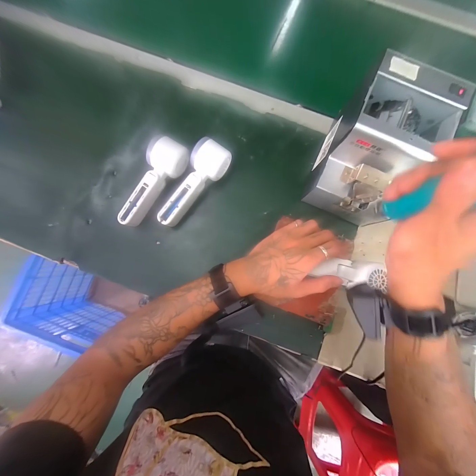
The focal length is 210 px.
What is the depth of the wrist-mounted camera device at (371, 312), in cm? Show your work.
Endpoints: (357, 285), (380, 339)
Physical size ≈ 7.1 cm
Apparent size = sqrt((380 - 357)^2 + (339 - 285)^2) = 59 px
Distance = focal length * physical size / apparent size = 210 * 7.1 / 59 = 25.3 cm
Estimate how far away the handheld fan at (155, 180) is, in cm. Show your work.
Endpoints: (172, 139), (134, 226)
Physical size ≈ 16.3 cm
Apparent size = sqrt((172 - 134)^2 + (226 - 139)^2) = 95 px
Distance = focal length * physical size / apparent size = 210 * 16.3 / 95 = 36.0 cm
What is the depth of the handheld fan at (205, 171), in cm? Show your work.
Endpoints: (215, 141), (169, 226)
Physical size ≈ 16.9 cm
Apparent size = sqrt((215 - 169)^2 + (226 - 141)^2) = 97 px
Distance = focal length * physical size / apparent size = 210 * 16.9 / 97 = 36.6 cm
